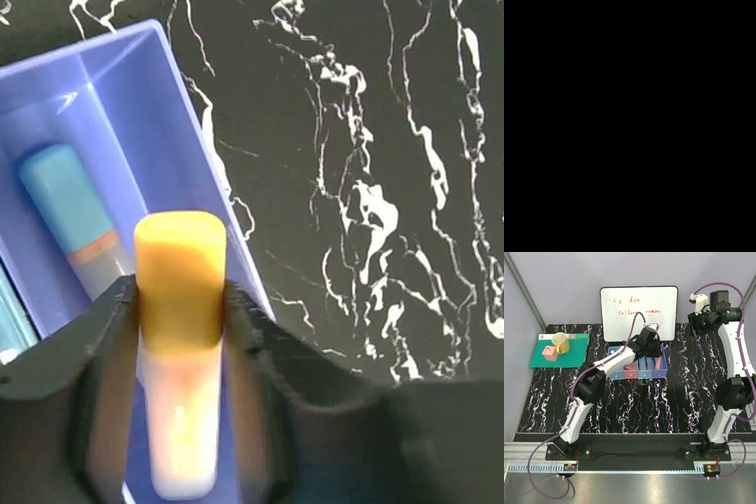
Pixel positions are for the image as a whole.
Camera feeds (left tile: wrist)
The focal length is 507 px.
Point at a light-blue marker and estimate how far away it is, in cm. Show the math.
Pixel: (64, 202)
Edges: (52, 233), (102, 204)
Apparent size = √((102 - 52)² + (233 - 204)²) = 58 px
Real size ≈ 2.3 cm
Distance = focal length · real size / apparent size = 507 · 2.3 / 58 = 20.1 cm
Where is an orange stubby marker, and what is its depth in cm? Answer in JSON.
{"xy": [179, 254], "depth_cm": 12.7}
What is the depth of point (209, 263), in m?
0.129
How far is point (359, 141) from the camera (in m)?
0.285
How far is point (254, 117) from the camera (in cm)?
25.6
